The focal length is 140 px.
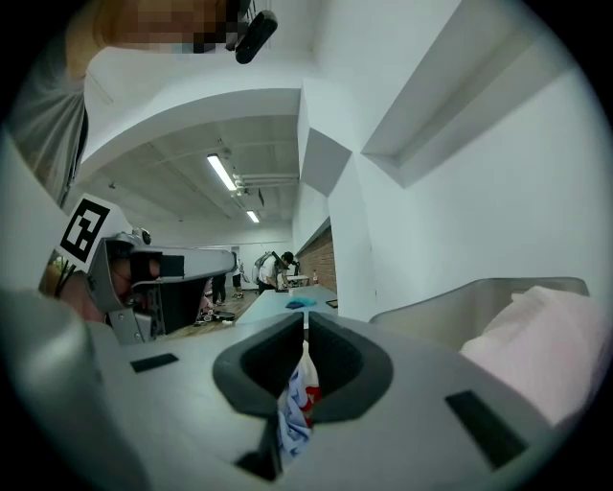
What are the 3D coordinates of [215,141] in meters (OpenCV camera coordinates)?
(-1.469, -1.691, 1.857)

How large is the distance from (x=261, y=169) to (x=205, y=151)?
112.7 cm

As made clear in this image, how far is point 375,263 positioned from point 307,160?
0.579m

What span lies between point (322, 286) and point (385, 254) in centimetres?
150.0

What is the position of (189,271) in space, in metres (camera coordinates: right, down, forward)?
(-0.113, 0.027, 0.117)

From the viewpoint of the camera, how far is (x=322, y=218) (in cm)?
123.2

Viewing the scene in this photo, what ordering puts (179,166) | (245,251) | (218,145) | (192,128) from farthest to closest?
1. (245,251)
2. (179,166)
3. (218,145)
4. (192,128)

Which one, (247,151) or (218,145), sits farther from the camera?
(247,151)

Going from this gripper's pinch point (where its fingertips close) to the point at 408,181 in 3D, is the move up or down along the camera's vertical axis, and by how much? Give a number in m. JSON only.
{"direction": "up", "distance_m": 0.283}

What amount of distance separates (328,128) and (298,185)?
2.489 m

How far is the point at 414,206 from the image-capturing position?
43.6cm

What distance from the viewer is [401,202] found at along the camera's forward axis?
456 mm

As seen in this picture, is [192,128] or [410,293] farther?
[192,128]

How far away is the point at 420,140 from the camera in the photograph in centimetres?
34.2

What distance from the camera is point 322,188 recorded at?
0.810m

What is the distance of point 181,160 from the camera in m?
2.055

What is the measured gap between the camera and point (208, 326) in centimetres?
224.1

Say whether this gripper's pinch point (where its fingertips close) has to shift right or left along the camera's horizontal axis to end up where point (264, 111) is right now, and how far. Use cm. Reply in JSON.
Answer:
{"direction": "left", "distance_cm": 27.8}

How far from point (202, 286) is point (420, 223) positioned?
594 mm

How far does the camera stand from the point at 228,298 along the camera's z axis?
393.8 centimetres

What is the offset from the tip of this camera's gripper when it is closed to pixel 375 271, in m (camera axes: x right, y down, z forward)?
(0.220, 0.030, 0.302)

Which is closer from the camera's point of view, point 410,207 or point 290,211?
point 410,207

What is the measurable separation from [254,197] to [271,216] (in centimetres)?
105.5

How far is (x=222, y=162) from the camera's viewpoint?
2.128 metres

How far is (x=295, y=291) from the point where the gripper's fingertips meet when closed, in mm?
1613

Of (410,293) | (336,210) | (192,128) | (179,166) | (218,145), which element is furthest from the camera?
(179,166)

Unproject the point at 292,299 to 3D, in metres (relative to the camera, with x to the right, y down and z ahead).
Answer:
(-0.102, 0.443, 1.112)
